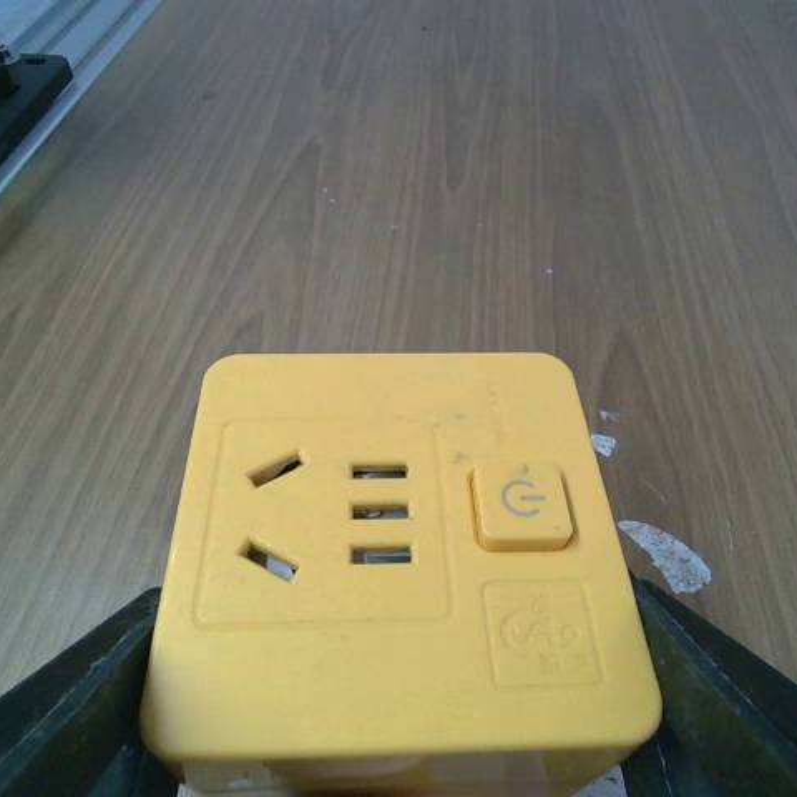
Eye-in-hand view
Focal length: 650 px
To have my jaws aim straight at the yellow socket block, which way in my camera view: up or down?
up

